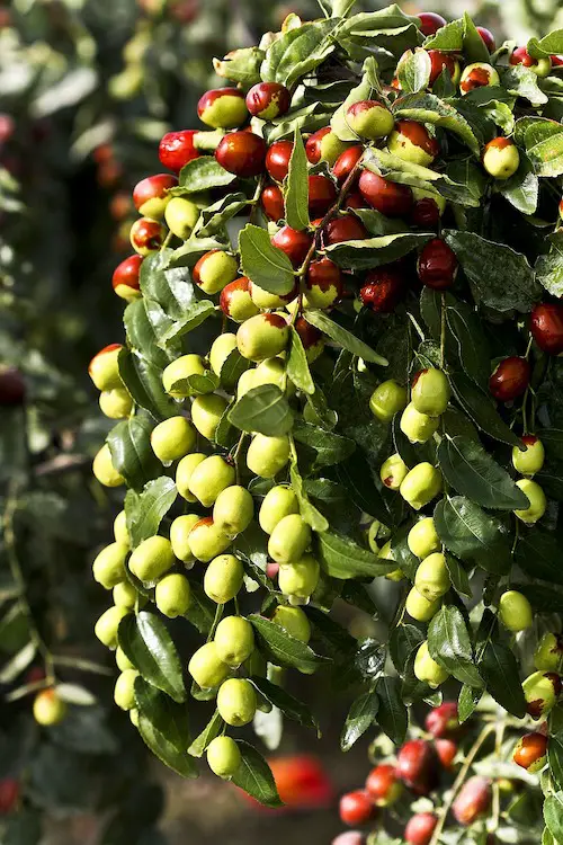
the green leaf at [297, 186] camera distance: 84.0cm
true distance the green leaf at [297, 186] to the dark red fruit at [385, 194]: 4.9cm
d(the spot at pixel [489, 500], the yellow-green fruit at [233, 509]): 12.6cm
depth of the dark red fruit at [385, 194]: 86.3cm
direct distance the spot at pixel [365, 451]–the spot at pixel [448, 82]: 20.0cm
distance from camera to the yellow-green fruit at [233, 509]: 85.8cm
